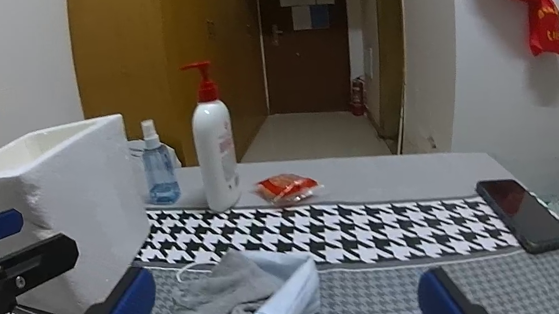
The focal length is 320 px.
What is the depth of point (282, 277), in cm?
26.6
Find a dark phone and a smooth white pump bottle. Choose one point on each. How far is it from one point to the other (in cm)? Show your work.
Dark phone: at (532, 223), depth ≈ 30.0 cm
Smooth white pump bottle: at (211, 118), depth ≈ 38.3 cm
Offset in the image plane ≈ 41.3 cm
Depth offset = 38.3 − 30.0 = 8.3 cm
Distance = √(offset in the image plane² + depth offset²) = √(41.3² + 8.3²) = 42.1 cm
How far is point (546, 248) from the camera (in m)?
0.264
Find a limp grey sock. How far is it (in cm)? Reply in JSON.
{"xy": [202, 301], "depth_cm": 25.5}
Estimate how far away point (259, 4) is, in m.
3.409
